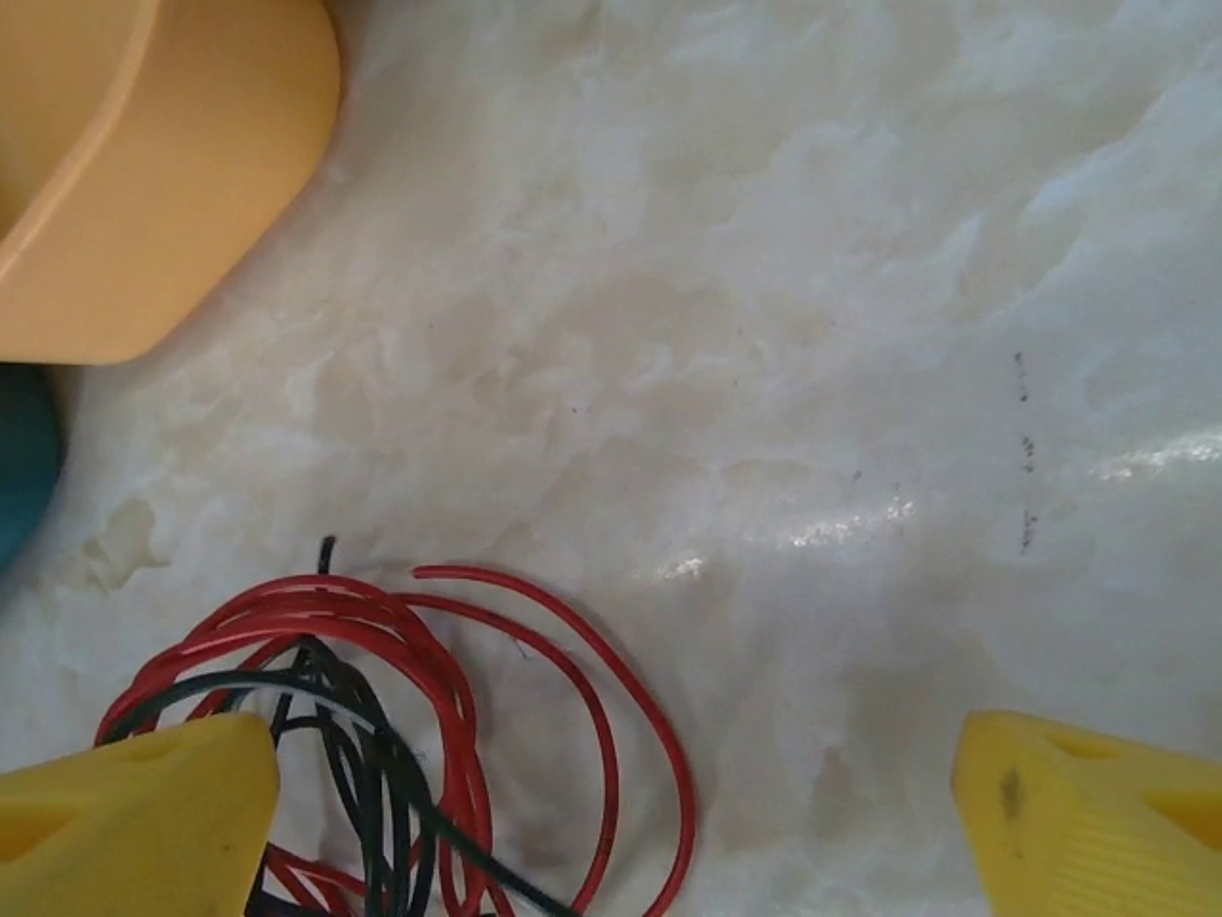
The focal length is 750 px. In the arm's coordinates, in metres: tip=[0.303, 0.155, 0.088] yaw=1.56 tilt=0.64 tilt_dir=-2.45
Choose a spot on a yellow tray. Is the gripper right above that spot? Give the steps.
Yellow tray: at (167, 123)
Spot straight below the gripper: (768, 635)
Offset right in the image: about -0.118 m
Offset up in the image: about 0.113 m
Image right, in the arm's axes = (cos(yaw), sin(yaw)) = (cos(1.56), sin(1.56)) = (0.011, 1.000)
Image up, in the arm's axes = (-sin(yaw), cos(yaw)) = (-1.000, 0.011)
Move = offset right * image right + offset up * image up = -0.118 * (0.011, 1.000) + 0.113 * (-1.000, 0.011) = (-0.114, -0.117) m
New position = tip + move = (0.303, 0.155) + (-0.114, -0.117) = (0.189, 0.038) m
Distance to move = sqrt((-0.114)^2 + (-0.117)^2) = 0.163 m
Lined up (within 0.02 m)? 0.163 >= 0.02, so no
